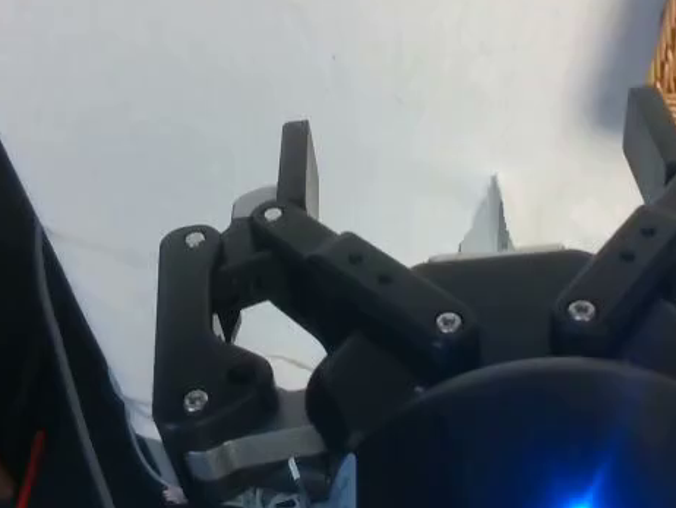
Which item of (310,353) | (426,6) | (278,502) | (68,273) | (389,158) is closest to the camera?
(426,6)

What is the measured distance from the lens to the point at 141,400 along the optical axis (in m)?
0.936

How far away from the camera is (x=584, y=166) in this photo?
26.91 inches

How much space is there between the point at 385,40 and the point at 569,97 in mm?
142

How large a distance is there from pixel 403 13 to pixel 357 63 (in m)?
0.050

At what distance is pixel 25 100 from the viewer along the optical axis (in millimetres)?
651

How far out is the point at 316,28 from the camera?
0.598 metres

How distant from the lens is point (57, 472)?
1.198 metres

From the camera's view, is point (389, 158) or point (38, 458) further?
point (38, 458)

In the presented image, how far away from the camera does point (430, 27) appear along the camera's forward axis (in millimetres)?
595

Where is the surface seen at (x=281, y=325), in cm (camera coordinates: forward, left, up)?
(84.3, 5.3, -6.8)

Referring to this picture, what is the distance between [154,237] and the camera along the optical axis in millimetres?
754

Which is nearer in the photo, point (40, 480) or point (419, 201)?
point (419, 201)

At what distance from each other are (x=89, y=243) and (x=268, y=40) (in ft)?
0.861

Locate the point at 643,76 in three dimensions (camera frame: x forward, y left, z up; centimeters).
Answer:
(62.2, -21.4, 12.4)

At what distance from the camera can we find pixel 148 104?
2.131 ft

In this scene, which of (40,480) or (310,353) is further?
(40,480)

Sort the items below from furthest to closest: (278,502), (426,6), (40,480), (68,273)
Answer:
(40,480)
(278,502)
(68,273)
(426,6)

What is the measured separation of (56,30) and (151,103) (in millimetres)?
80

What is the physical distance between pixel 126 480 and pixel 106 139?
0.663 meters

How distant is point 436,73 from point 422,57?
0.017m

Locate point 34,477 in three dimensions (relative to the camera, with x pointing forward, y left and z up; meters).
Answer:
(1.201, 0.401, -0.296)

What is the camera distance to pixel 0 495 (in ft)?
3.706
